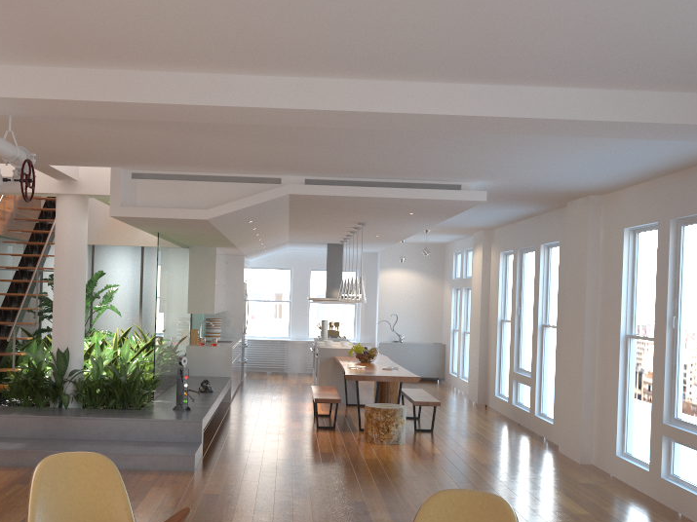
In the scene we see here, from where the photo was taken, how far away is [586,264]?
8.81m

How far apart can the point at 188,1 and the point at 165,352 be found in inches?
289

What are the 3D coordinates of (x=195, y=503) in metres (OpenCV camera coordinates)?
(-1.16, 1.84, 6.44)

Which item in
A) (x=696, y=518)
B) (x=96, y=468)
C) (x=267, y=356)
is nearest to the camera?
(x=96, y=468)

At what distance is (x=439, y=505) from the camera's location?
3.95 meters

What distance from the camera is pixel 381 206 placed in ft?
28.7

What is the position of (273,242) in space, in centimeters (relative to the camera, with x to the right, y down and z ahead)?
(-122, -29, 1403)

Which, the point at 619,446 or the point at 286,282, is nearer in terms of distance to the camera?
the point at 619,446

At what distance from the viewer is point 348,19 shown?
3.75m

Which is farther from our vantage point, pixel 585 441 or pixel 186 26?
pixel 585 441

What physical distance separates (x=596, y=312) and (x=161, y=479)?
180 inches

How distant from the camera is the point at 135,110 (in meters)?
4.88

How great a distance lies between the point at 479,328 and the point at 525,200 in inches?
177

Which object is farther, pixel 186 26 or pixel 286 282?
pixel 286 282

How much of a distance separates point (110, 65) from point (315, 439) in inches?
232

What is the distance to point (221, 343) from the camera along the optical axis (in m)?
13.4

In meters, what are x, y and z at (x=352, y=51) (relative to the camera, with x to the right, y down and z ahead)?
(0.02, -1.01, 4.22)

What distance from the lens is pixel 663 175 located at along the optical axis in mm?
7367

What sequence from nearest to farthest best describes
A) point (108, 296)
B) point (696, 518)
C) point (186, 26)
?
1. point (186, 26)
2. point (696, 518)
3. point (108, 296)

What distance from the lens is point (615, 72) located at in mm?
4502

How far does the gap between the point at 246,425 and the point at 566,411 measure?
379cm

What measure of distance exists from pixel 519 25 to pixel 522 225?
8.12 metres

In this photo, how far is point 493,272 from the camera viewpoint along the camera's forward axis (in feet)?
43.5
